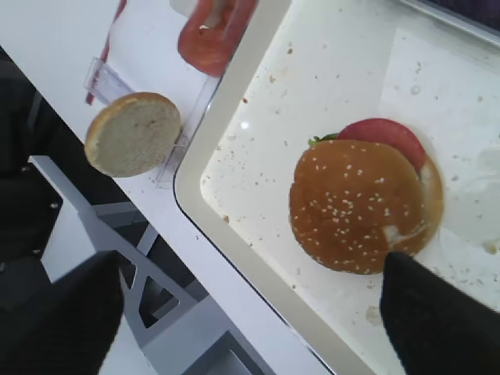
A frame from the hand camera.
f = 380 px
how far to the tomato slice at column 387, row 132 from gripper tips in each direction
A: left by 8.2 centimetres / up by 1.4 centimetres / forward by 12.5 centimetres B: right by 8.2 centimetres / up by 1.4 centimetres / forward by 12.5 centimetres
Answer: B
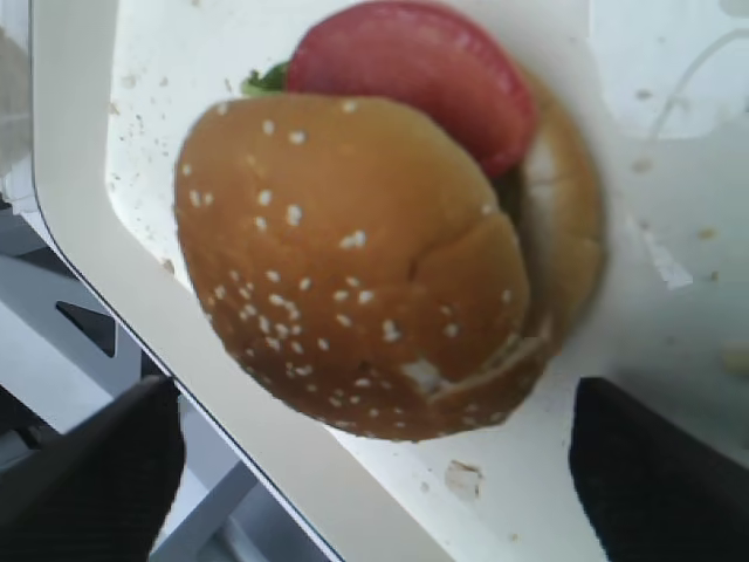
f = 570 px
how far to the tomato slice at column 420, row 69 from gripper tips in each direction
A: right by 0.8 centimetres / down by 6.9 centimetres / forward by 1.2 centimetres B: right by 0.8 centimetres / up by 6.9 centimetres / forward by 1.2 centimetres
Answer: B
